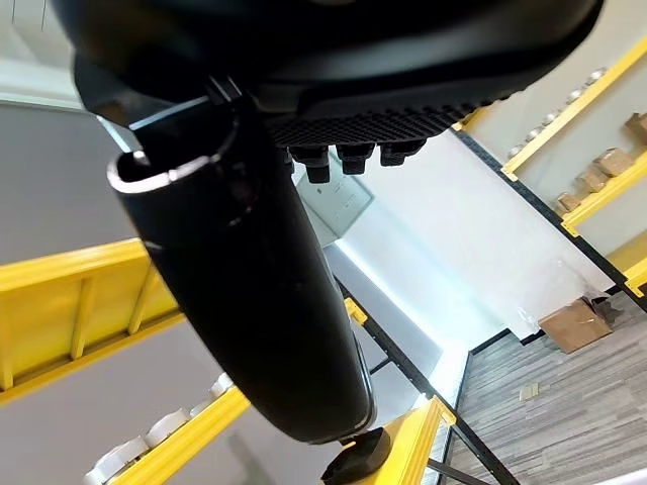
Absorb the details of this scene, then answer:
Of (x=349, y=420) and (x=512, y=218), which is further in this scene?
(x=512, y=218)

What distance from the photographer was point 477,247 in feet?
6.234

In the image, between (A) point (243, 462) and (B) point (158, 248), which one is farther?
(A) point (243, 462)

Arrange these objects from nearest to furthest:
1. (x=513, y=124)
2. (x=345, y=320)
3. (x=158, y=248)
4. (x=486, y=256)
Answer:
(x=158, y=248)
(x=345, y=320)
(x=513, y=124)
(x=486, y=256)

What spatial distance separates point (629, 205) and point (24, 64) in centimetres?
285.1

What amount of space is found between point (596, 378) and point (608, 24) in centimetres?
150.5

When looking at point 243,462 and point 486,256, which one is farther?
point 486,256

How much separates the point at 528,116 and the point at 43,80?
225.3 cm

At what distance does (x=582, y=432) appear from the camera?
1.018 metres

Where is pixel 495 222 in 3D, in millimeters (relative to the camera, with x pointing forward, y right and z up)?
(1818, 1022, 173)

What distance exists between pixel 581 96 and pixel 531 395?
1336mm

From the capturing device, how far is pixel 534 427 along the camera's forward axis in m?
1.207

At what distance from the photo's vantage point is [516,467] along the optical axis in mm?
1116

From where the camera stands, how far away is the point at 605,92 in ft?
4.930

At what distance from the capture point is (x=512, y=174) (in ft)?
4.904

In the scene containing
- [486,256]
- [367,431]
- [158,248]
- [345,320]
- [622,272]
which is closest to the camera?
[158,248]

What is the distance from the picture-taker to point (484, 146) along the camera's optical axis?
65.42 inches

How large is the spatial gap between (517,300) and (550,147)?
865mm

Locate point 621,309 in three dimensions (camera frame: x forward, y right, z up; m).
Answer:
(1.380, 1.357, -0.267)

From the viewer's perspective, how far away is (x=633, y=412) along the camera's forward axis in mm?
931

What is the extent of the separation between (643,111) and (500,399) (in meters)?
1.574

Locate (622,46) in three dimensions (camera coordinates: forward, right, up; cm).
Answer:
(129.6, 130.5, 90.1)

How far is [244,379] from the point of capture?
0.209 feet
